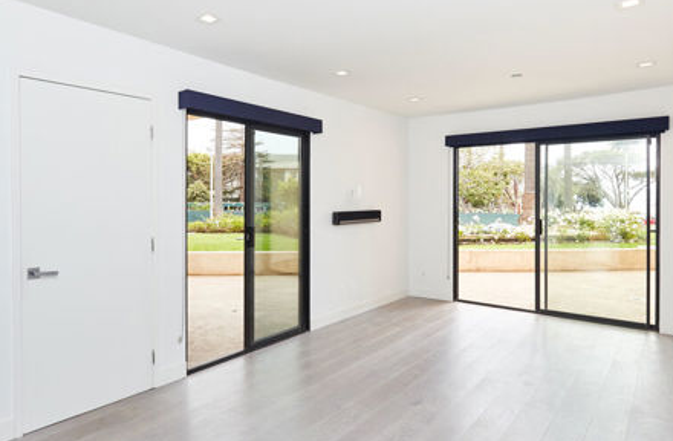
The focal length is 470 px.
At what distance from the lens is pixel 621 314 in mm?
5281

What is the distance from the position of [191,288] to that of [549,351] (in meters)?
3.18

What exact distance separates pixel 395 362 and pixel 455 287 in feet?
8.46

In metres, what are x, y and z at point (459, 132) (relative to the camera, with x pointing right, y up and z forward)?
(1.58, 1.15, 6.16)

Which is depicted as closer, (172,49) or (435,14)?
(435,14)

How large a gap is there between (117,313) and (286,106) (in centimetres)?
249

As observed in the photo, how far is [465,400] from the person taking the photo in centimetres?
327

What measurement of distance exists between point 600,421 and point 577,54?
2647 mm

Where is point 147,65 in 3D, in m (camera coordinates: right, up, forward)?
(-1.37, 1.13, 3.25)

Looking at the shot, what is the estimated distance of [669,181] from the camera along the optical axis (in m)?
4.94

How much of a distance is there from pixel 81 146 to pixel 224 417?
76.6 inches

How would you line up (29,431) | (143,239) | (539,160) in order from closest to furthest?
(29,431)
(143,239)
(539,160)

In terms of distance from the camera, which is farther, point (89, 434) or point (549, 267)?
point (549, 267)

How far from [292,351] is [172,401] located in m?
1.33

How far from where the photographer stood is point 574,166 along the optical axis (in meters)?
5.45

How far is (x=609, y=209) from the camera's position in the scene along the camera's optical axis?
17.3 ft

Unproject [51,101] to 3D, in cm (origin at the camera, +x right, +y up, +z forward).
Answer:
(-175, 73, 272)

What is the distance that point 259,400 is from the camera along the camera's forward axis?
319cm

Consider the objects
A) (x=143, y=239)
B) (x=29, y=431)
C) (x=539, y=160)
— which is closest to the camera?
(x=29, y=431)

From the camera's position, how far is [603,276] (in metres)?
5.36

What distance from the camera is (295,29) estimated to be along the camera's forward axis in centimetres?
310

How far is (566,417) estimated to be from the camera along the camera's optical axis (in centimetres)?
306

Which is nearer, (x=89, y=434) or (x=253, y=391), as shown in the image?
(x=89, y=434)
